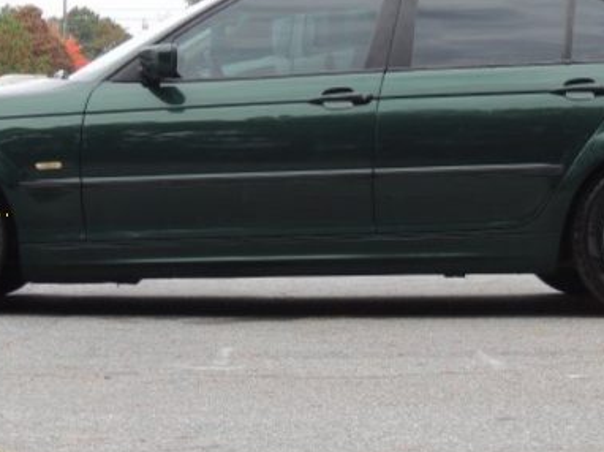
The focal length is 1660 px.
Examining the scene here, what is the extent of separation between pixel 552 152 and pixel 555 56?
0.45 metres

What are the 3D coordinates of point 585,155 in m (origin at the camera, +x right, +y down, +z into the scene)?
(1.19, -0.29, 6.93)

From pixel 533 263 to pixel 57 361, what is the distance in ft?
7.05

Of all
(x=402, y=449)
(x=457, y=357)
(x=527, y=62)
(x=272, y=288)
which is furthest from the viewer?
(x=272, y=288)

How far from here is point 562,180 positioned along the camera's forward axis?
6946 mm

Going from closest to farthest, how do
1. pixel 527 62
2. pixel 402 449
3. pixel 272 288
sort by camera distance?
1. pixel 402 449
2. pixel 527 62
3. pixel 272 288

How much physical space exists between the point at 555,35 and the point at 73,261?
7.49 ft

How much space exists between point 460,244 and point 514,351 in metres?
0.93

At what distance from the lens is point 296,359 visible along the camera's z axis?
6016 millimetres

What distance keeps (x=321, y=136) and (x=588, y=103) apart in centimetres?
114

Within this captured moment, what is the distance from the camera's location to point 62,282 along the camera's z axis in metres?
7.15

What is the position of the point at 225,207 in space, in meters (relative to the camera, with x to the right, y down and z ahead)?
(-0.32, -0.08, 6.96)

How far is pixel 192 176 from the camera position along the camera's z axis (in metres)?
6.96

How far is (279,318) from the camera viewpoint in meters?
7.22

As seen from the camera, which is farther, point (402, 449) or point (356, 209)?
point (356, 209)

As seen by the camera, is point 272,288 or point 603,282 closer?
point 603,282

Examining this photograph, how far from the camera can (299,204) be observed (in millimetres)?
6955

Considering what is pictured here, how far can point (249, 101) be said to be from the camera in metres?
6.99

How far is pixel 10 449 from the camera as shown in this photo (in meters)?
4.51

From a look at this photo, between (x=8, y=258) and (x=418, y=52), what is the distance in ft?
6.49

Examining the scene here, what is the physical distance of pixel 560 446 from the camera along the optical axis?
4.52 metres

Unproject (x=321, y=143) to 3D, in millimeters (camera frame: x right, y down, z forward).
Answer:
(83, -348, 6944)

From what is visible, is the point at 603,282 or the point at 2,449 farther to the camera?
the point at 603,282
